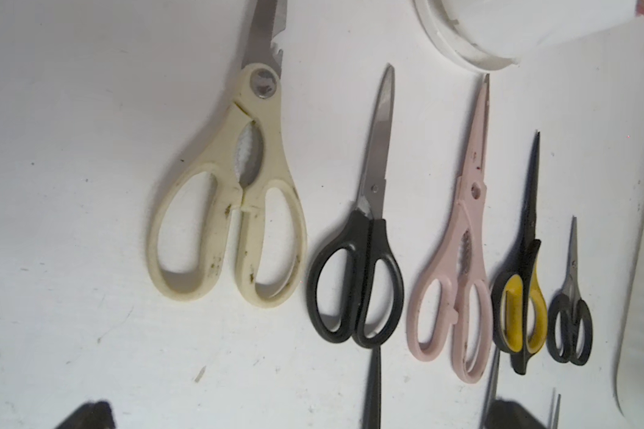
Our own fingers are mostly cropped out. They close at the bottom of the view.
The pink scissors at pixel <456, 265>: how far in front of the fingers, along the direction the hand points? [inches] Approx. 6.7 inches.
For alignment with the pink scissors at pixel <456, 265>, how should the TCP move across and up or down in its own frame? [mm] 108 millimeters to the right, 88 millimeters down.
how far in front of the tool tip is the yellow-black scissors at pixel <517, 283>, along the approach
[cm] Approx. 18.4 centimeters.
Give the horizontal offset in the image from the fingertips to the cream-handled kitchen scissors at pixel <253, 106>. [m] 0.026 meters to the left.
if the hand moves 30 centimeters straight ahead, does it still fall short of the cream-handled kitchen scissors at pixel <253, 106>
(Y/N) N.
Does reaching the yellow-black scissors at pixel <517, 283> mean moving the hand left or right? Right.
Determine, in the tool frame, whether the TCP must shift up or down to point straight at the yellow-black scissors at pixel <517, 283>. Down.
